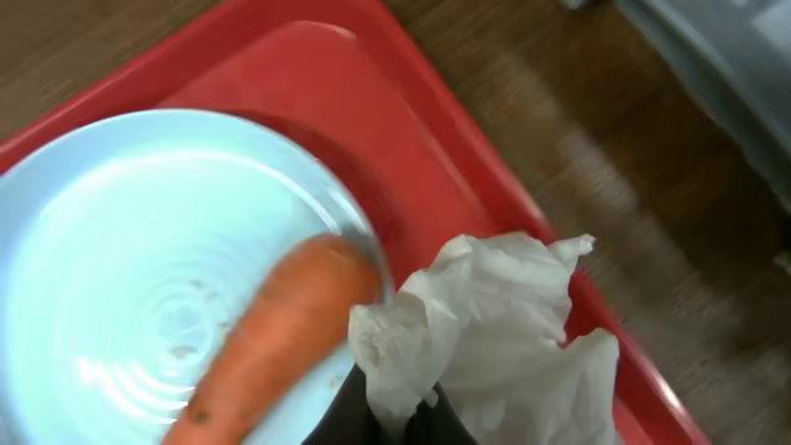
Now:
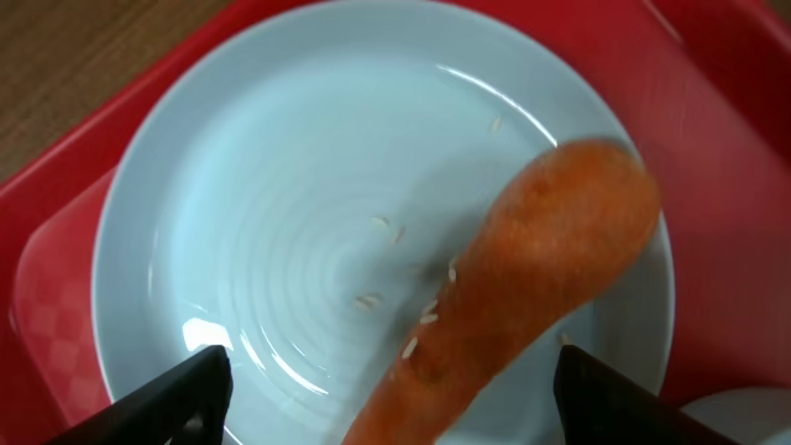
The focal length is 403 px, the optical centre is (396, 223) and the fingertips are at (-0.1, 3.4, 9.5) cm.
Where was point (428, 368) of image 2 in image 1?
[195, 412]
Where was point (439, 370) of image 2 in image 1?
[204, 413]
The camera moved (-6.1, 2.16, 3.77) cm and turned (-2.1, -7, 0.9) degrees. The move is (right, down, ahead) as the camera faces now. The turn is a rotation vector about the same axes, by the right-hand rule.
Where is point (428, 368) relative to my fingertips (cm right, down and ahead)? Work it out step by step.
Match in image 1: (195, 412)
Lens distortion: small
Without the rotation = (195, 412) rotated by (2.1, 7, -0.9) degrees = (258, 388)
Shift in x = 258 − 428 = -170 px
Pixels from centre = 258 − 396 = -138 px
Depth = (focal length × move right − pixels from centre × move ahead) ÷ shift = (403 × (-6.1) − (-138) × 3.77) ÷ (-170) = (-2458.3 − (-520.26)) ÷ (-170) = -1938.04 ÷ (-170) = 11.4 cm
Right of the camera = (x − centre x) × depth ÷ focal length = (428 − 396) × 11.4 ÷ 403 = 0.9 cm
Down from the camera = (y − centre y) × depth ÷ focal length = (368 − 223) × 11.4 ÷ 403 = 4.1 cm
From the fingertips = (right, down, depth) − fingertips = (0.9, 4.1, 11.4) − (-0.1, 3.4, 9.5) = (1.0, 0.7, 1.9) cm
If I closed now, would that point be between the fingertips? maybe
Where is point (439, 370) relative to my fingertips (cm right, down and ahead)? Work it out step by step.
Match in image 1: (204, 413)
Lens distortion: small
Without the rotation = (204, 413) rotated by (2.1, 7, -0.9) degrees = (266, 389)
Shift in x = 266 − 439 = -173 px
Pixels from centre = 266 − 396 = -130 px
Depth = (focal length × move right − pixels from centre × move ahead) ÷ shift = (403 × (-6.1) − (-130) × 3.77) ÷ (-173) = (-2458.3 − (-490.1)) ÷ (-173) = -1968.2 ÷ (-173) = 11.4 cm
Right of the camera = (x − centre x) × depth ÷ focal length = (439 − 396) × 11.4 ÷ 403 = 1.2 cm
Down from the camera = (y − centre y) × depth ÷ focal length = (370 − 223) × 11.4 ÷ 403 = 4.2 cm
From the fingertips = (right, down, depth) − fingertips = (1.2, 4.2, 11.4) − (-0.1, 3.4, 9.5) = (1.3, 0.8, 1.9) cm
If I closed now, would that point be between the fingertips? maybe
